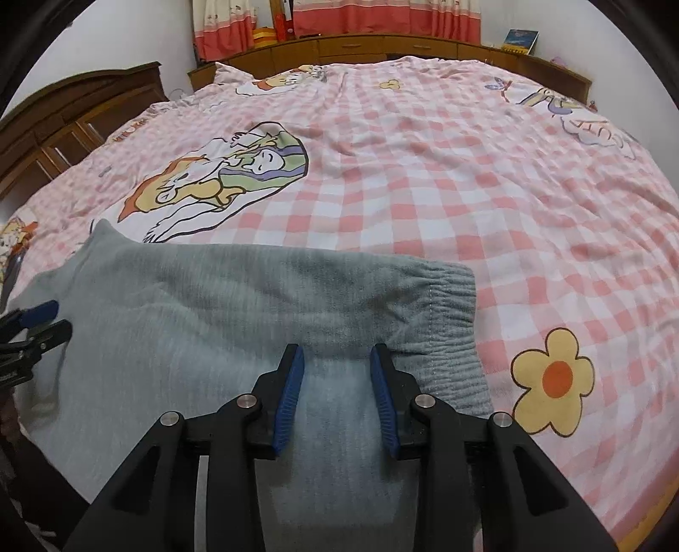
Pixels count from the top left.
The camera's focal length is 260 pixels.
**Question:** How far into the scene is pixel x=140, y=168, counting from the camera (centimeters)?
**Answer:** 35.7cm

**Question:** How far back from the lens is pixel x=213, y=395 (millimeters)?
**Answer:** 101mm

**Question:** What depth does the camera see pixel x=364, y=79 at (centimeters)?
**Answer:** 43.4cm

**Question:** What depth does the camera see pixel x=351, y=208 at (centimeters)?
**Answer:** 18.4cm

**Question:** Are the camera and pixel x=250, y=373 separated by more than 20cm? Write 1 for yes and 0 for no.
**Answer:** 0

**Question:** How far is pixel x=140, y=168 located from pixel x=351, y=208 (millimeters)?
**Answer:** 465mm

